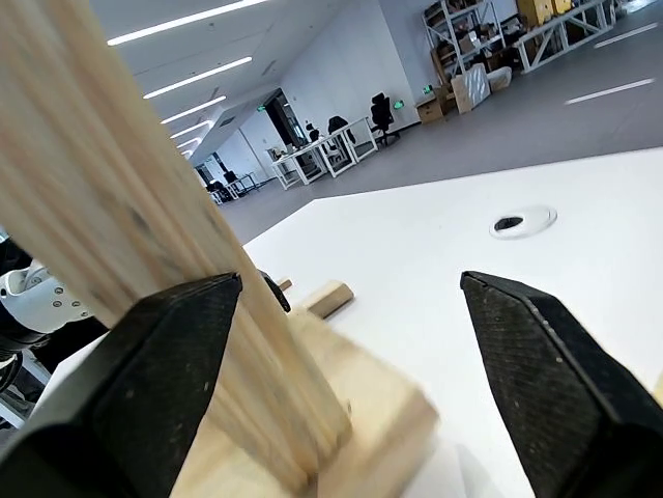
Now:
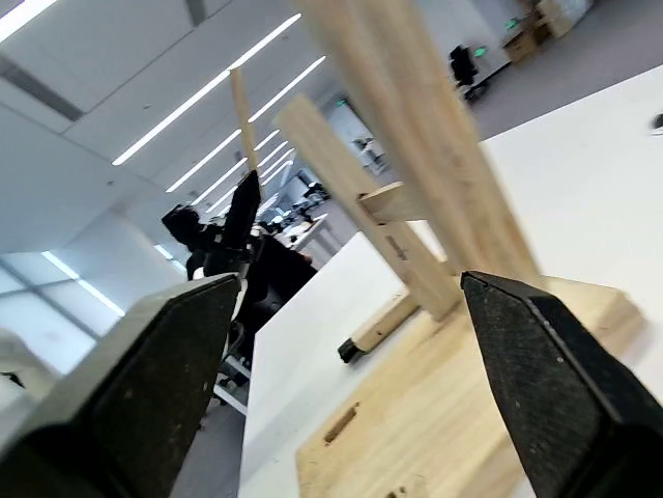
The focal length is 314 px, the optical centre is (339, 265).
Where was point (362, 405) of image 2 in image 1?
out of view
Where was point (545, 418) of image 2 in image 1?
on the gripper
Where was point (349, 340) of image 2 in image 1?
hidden
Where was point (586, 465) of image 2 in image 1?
on the gripper
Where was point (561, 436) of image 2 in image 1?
on the gripper
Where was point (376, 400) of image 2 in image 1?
out of view
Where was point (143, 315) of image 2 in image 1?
on the gripper
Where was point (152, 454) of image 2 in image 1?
on the gripper
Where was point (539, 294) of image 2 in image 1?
on the gripper
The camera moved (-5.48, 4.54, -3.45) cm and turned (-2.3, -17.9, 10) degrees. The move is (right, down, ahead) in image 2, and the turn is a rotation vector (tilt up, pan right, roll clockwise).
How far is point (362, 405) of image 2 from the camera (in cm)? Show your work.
Same point in image 1: out of view, so can't triangulate
Depth ≈ 27.7 cm
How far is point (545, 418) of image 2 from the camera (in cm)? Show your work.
Same point in image 1: it moves with the camera, so can't triangulate
Depth ≈ 6.2 cm
